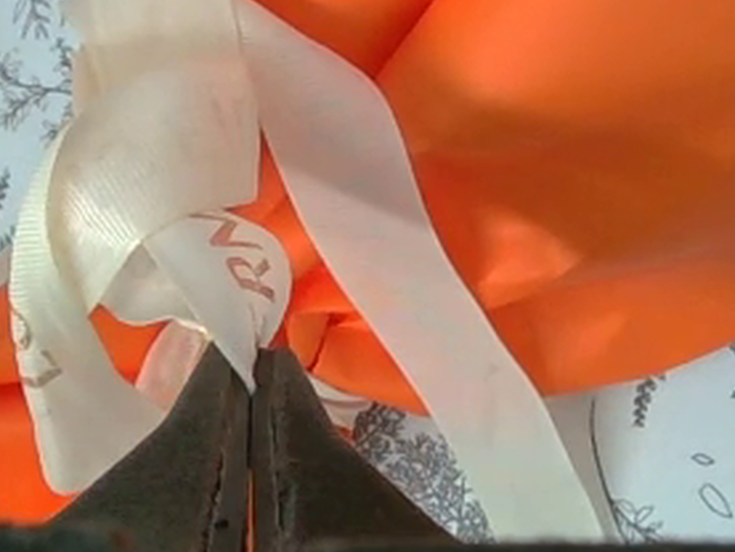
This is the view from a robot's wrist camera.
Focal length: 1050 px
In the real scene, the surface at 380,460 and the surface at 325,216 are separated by 10.8 cm, point to point.
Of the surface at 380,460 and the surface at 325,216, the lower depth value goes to the surface at 325,216.
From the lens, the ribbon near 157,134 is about 16.4 cm away.
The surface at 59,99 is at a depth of 30.7 cm.
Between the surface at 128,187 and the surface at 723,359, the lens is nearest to the surface at 128,187.
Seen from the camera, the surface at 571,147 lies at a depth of 18.3 cm.
